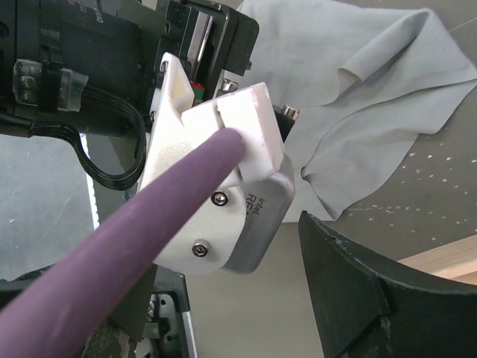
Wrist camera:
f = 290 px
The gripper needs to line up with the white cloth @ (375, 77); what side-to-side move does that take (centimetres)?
11.4 cm right
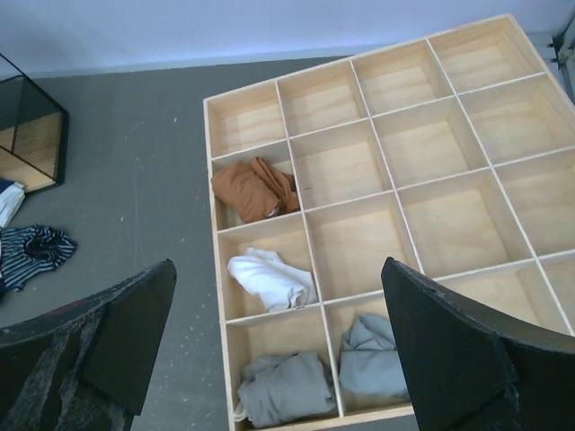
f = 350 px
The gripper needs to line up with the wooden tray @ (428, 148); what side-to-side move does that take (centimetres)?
19.2 cm right
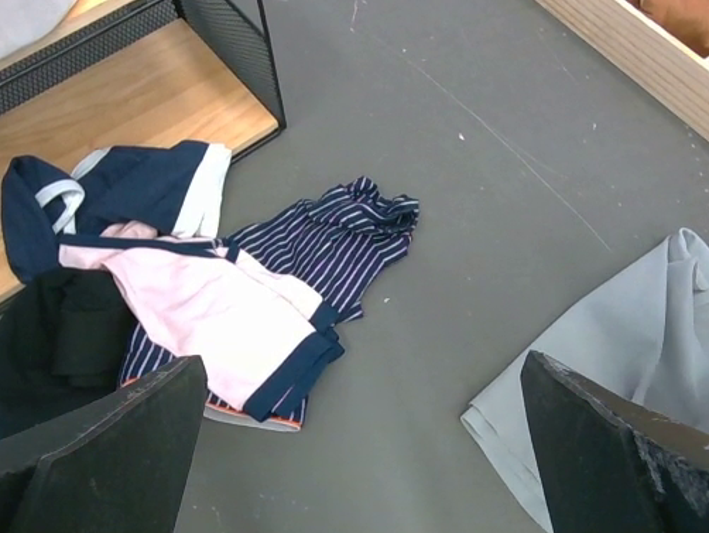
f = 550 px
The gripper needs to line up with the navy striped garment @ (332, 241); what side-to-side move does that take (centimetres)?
2.1 cm left
